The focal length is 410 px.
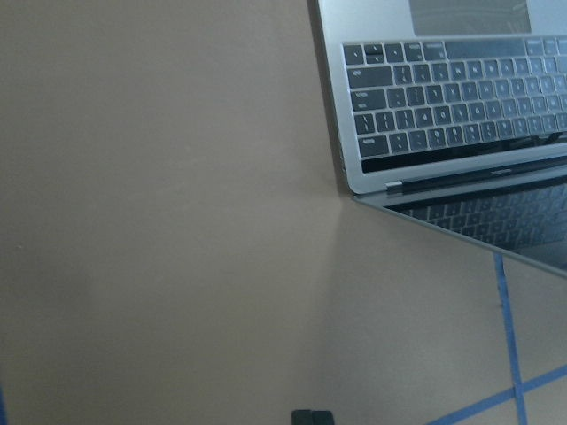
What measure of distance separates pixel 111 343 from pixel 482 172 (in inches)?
12.91

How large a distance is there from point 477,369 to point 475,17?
0.315m

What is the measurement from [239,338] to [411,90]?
0.792 ft

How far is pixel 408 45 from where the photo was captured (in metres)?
0.344

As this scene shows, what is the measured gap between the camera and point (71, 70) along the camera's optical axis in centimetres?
26.9

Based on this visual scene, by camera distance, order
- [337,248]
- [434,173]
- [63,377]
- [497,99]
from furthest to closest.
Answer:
[497,99]
[434,173]
[337,248]
[63,377]

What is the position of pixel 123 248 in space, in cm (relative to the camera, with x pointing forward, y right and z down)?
(27.6, -10.7, 2.2)

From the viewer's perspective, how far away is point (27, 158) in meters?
0.259

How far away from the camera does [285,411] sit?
308 mm

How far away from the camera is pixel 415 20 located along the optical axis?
0.347 m

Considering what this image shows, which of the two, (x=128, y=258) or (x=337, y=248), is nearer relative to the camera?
(x=128, y=258)

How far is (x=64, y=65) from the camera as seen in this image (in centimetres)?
26.8

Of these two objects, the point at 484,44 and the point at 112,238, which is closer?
the point at 112,238

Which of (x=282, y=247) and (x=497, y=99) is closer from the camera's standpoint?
(x=282, y=247)

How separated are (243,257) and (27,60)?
190 mm

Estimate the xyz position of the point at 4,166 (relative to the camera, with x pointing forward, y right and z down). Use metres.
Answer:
(0.255, -0.173, -0.030)

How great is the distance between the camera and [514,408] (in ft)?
1.237

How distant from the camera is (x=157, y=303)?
281mm

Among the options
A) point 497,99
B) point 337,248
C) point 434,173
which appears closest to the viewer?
point 337,248

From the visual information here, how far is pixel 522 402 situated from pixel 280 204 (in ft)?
0.974

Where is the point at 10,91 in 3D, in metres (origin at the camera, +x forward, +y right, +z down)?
(0.258, -0.172, -0.078)

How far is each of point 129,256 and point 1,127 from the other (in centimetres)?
11.2

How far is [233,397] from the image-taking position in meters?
0.296
